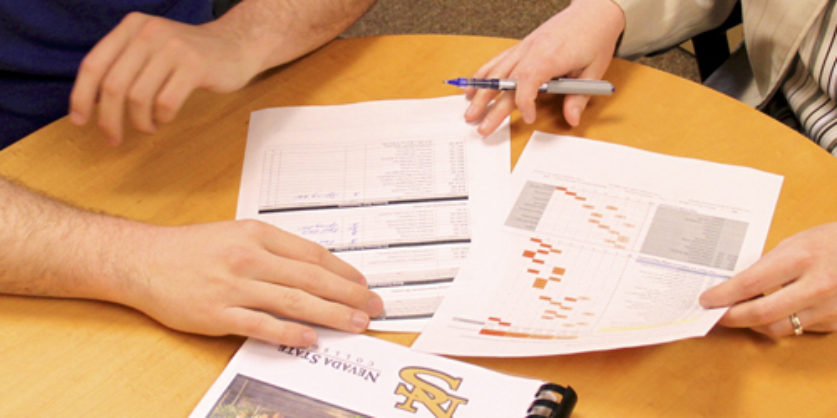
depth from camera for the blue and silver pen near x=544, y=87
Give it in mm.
764 mm
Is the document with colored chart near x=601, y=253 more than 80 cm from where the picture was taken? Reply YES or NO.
NO
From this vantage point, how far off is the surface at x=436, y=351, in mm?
608 mm
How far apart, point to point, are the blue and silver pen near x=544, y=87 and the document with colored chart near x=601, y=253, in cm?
17.9 cm
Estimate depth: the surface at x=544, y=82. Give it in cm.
76.7 cm
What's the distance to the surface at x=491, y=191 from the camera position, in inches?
28.1 in
